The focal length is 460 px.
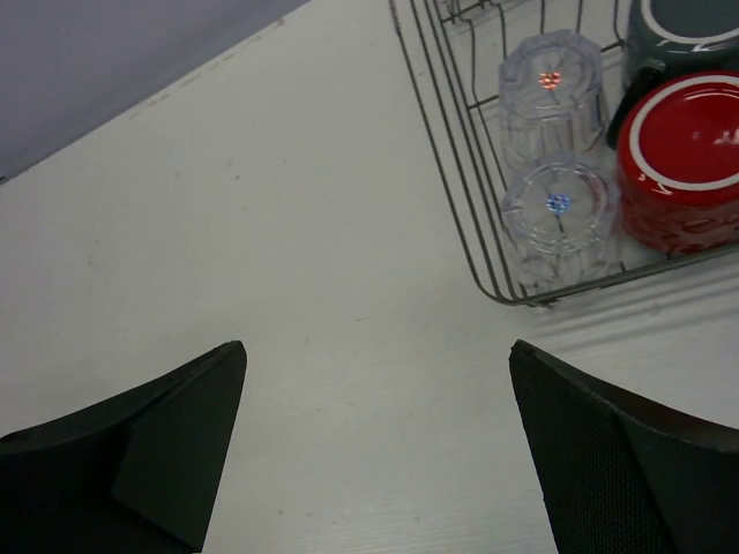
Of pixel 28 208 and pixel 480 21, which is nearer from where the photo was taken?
pixel 480 21

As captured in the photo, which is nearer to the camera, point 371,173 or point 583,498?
point 583,498

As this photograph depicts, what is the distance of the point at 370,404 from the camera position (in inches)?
16.06

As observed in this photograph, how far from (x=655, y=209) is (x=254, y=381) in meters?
0.38

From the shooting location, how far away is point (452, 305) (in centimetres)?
39.7

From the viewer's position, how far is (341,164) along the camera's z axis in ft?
1.59

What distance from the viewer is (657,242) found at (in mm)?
310

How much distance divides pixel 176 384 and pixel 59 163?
81.2 cm

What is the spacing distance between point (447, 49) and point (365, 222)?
0.648 feet

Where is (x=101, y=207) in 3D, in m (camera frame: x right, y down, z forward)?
(-0.402, -0.112, 0.651)

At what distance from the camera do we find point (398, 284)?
423 mm

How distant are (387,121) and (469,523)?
38.0 cm

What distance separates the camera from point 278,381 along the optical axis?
454 mm

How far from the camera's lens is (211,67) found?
0.62m

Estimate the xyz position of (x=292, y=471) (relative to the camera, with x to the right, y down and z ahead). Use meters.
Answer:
(-0.081, 0.176, 0.425)

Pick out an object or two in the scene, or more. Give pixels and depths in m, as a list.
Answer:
- dish rack (462, 197): 0.416 m
- red mug (680, 161): 0.247 m
- dark grey-green mug (680, 35): 0.258 m

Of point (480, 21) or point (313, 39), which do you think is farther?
point (313, 39)

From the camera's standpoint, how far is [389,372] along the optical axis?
407mm
